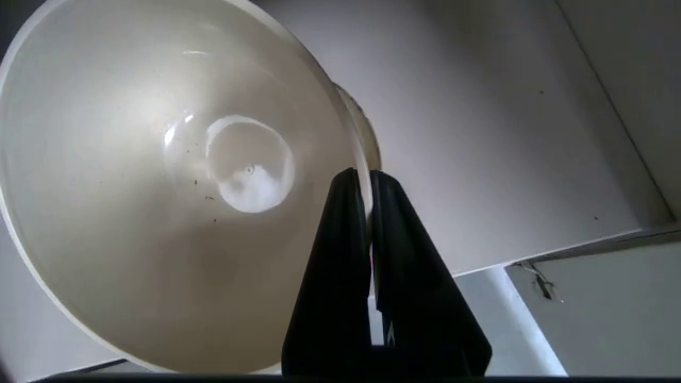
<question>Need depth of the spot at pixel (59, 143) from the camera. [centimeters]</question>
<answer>approx. 16.0 centimeters</answer>
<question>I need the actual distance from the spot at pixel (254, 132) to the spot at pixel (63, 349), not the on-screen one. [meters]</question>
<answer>approx. 0.220 meters</answer>
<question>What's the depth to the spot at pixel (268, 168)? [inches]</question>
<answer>approx. 7.3 inches</answer>
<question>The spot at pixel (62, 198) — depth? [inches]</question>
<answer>approx. 6.5 inches</answer>
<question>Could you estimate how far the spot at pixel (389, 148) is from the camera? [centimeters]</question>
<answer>approx. 23.6 centimeters</answer>
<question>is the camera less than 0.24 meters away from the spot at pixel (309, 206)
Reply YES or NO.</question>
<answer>YES</answer>
